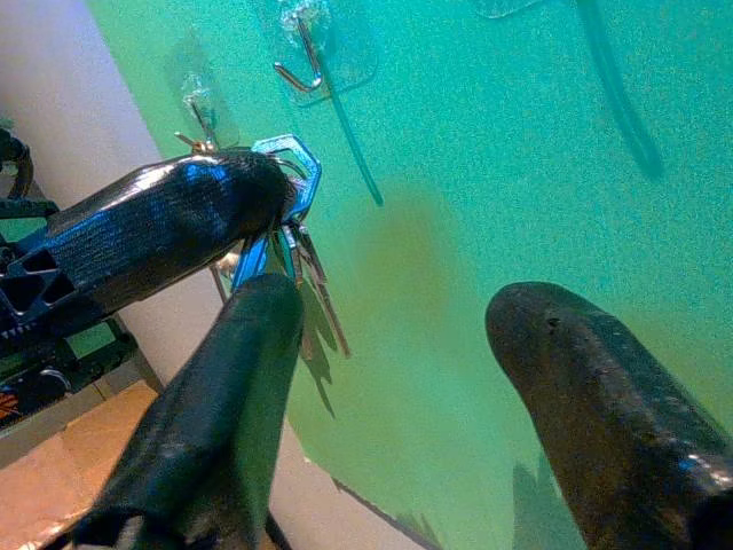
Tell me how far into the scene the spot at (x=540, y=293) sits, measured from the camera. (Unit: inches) ~3.6 in
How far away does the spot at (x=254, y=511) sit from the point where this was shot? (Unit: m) ~0.067 m
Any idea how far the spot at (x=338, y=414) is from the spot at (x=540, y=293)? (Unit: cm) ~22.2 cm
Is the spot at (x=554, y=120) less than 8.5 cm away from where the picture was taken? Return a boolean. false
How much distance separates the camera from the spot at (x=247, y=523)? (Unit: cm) ~6.5 cm
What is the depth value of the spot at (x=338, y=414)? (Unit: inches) ~11.4 in
